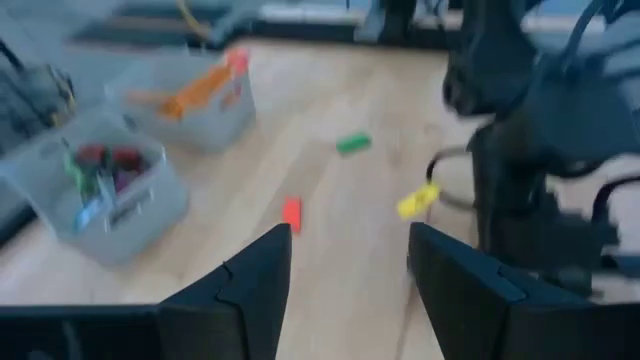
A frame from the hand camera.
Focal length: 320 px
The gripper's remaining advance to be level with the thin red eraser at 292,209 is 261 millimeters.
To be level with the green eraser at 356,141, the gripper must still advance 359 millimeters.
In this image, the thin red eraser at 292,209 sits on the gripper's left.
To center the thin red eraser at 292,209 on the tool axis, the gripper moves 47 millimeters left and 108 millimeters down.
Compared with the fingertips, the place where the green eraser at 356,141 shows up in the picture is higher.
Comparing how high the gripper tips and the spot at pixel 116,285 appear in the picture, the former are higher.
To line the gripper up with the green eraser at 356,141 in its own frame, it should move 37 millimeters right and 47 millimeters down.
